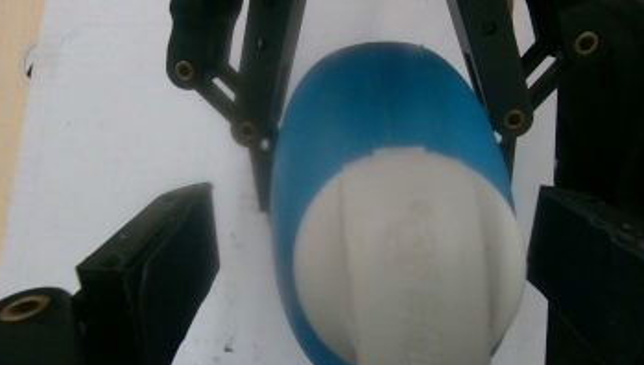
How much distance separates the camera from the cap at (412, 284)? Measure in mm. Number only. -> 42
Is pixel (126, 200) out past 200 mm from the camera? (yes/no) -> yes
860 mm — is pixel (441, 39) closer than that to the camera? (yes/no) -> yes
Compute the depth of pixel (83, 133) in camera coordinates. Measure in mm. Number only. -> 400
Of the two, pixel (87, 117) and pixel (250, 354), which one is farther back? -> pixel (87, 117)
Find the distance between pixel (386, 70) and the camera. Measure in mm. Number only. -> 85
